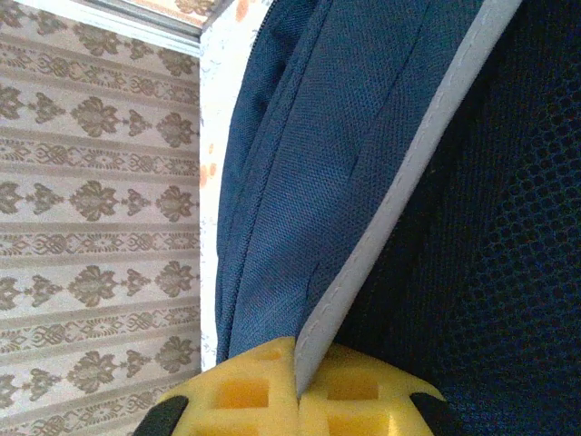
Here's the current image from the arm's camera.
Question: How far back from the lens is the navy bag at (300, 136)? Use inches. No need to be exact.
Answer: 4 in

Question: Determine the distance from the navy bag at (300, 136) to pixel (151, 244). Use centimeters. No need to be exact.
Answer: 61 cm

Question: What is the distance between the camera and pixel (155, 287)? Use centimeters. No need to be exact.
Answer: 65 cm

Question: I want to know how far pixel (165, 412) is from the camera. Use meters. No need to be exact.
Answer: 0.06 m

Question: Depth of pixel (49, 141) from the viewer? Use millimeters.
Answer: 553 mm

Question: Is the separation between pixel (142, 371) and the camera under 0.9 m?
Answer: yes

